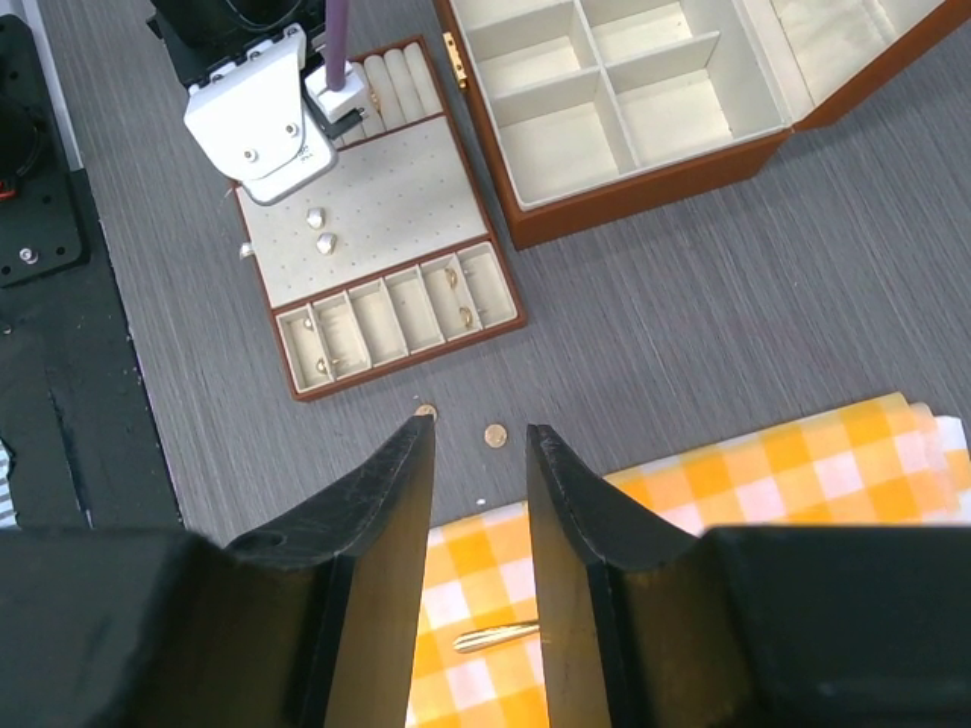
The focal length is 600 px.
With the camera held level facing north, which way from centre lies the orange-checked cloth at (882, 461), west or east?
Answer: East
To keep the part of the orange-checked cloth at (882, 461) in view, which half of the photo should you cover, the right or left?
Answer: Left
